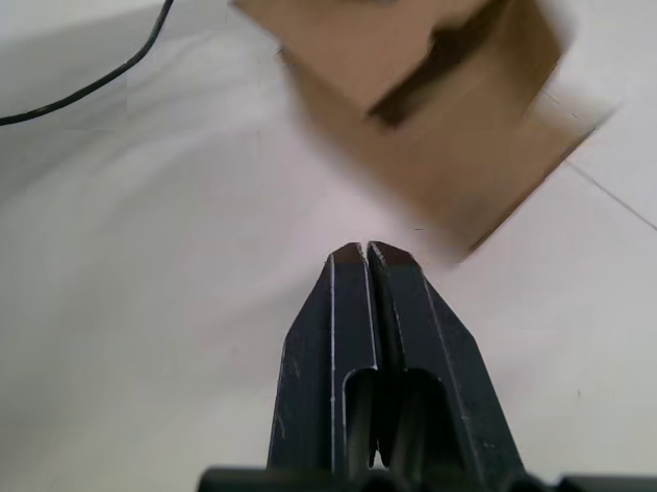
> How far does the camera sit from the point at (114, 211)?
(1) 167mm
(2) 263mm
2
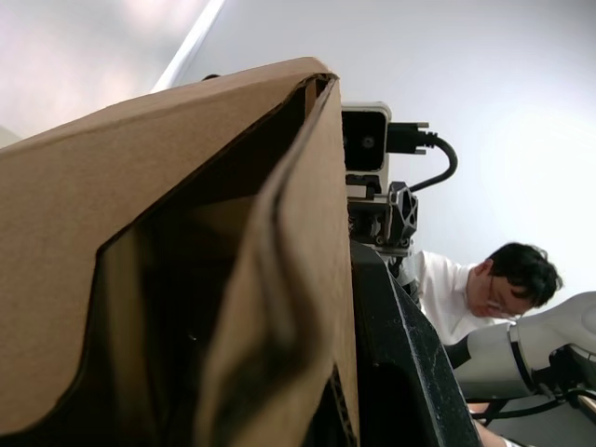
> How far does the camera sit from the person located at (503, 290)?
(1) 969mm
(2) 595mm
1
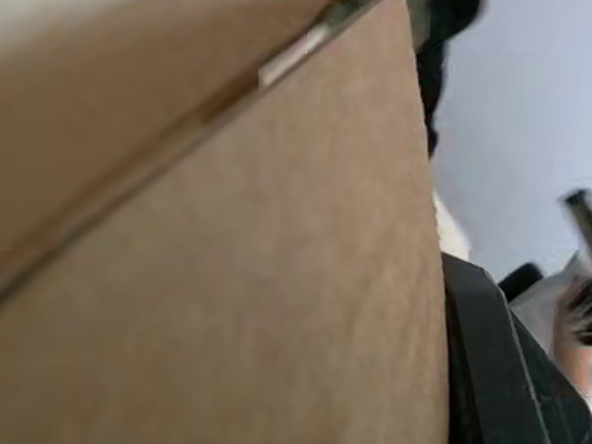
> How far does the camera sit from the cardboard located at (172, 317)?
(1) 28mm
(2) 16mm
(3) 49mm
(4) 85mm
3
